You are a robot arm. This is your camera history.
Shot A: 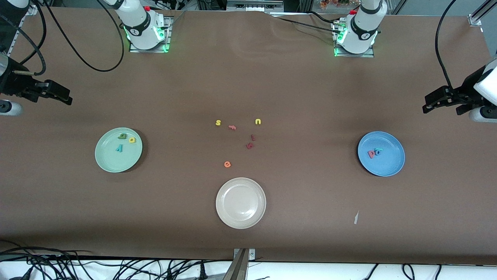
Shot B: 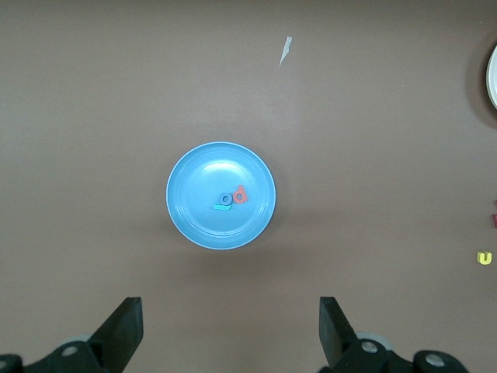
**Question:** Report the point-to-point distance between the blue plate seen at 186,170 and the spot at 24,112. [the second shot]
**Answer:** About 31.5 cm, straight-line.

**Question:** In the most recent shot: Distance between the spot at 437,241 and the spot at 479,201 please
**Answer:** They're about 11.3 cm apart.

